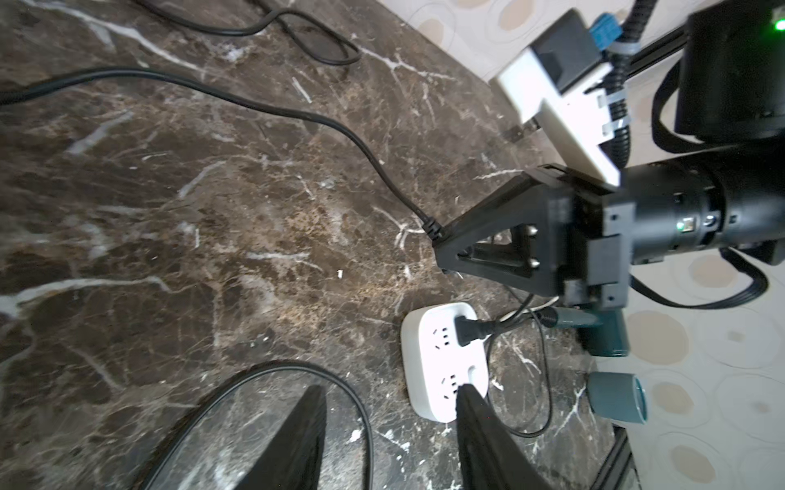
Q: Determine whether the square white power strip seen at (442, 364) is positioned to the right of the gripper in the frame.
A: Yes
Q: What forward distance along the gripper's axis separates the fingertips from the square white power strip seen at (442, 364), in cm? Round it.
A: About 12 centimeters, forward only.
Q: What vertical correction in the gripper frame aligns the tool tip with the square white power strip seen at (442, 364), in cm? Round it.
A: It's 13 centimeters down in the gripper's frame.
